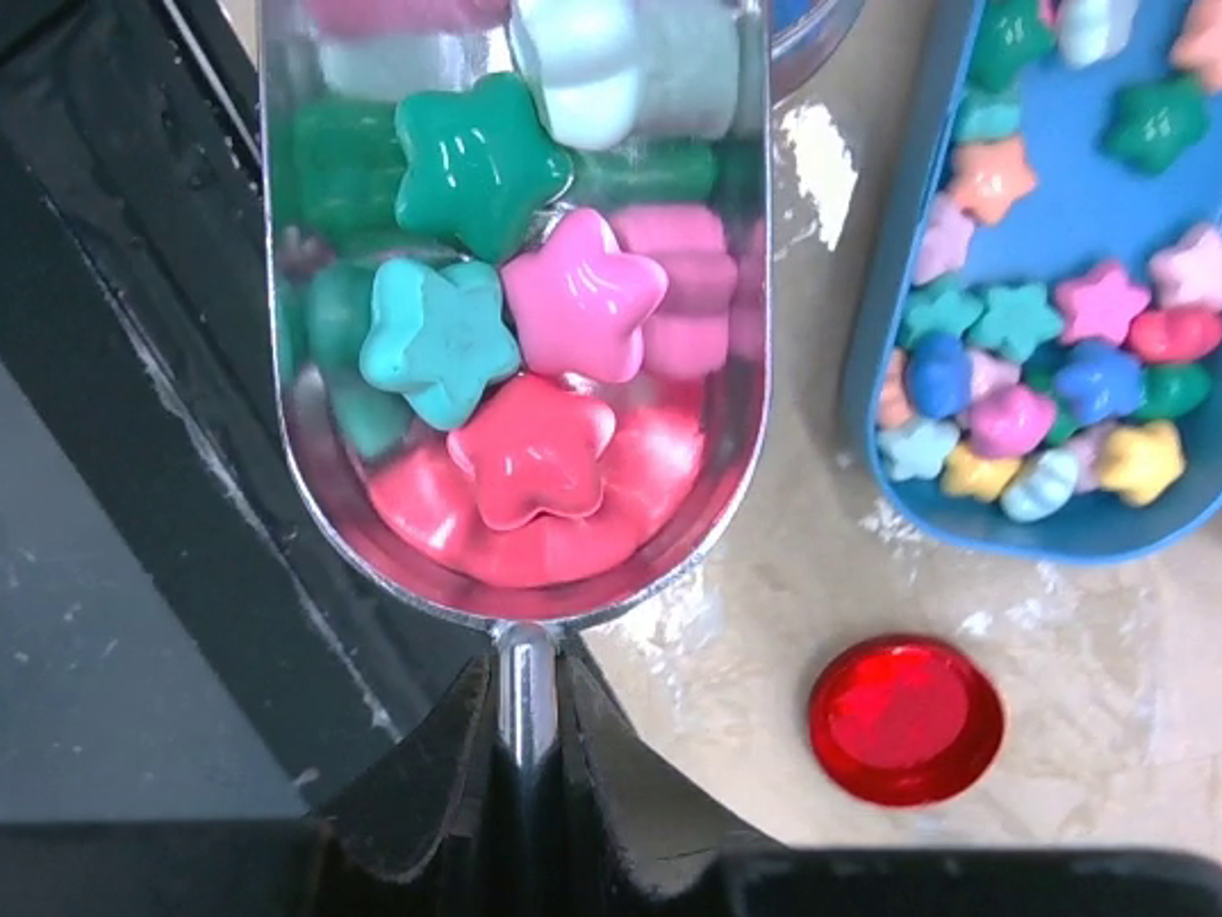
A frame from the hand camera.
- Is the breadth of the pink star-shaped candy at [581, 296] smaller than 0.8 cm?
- no
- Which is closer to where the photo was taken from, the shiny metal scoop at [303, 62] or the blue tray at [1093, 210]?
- the shiny metal scoop
